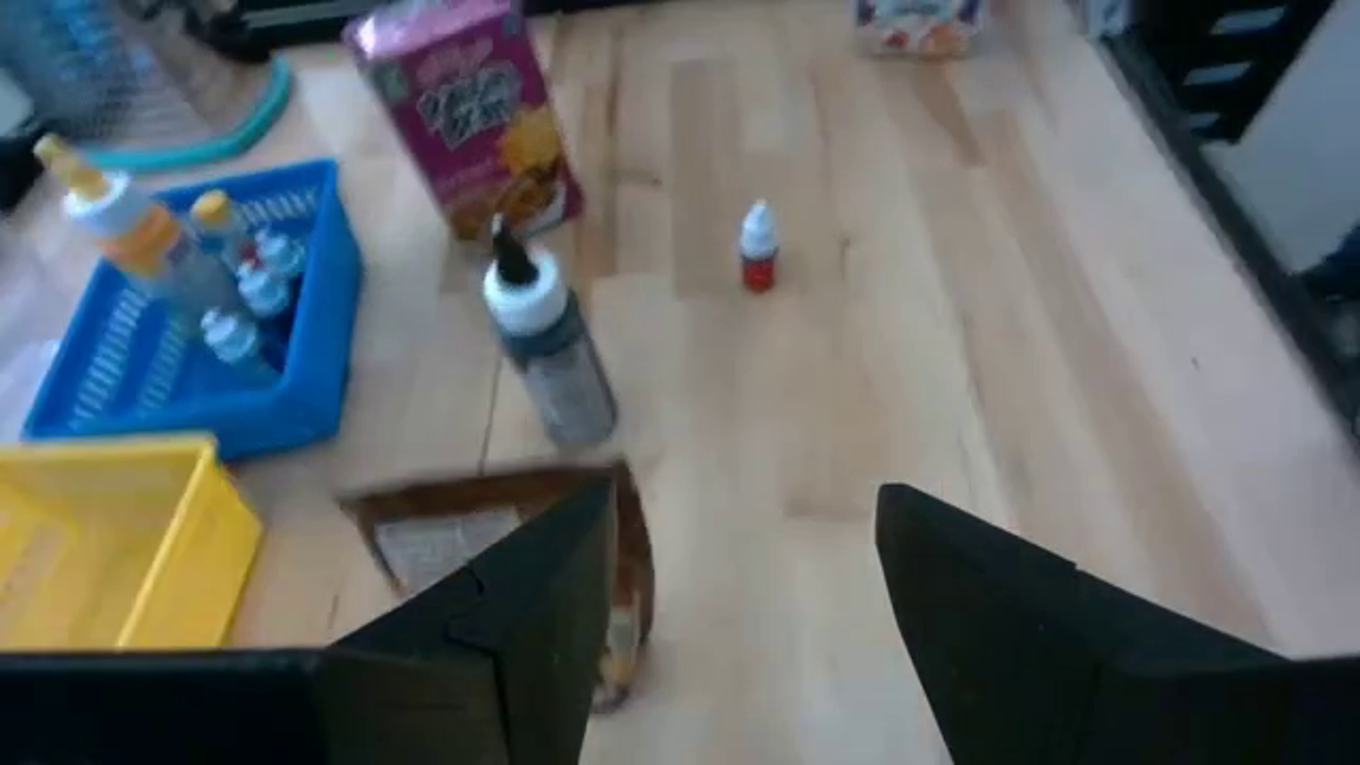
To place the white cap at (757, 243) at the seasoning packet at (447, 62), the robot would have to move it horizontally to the left in the image.
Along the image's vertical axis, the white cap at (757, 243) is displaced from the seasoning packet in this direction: down.
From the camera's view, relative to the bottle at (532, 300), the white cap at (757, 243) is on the right.
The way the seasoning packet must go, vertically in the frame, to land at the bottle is down.
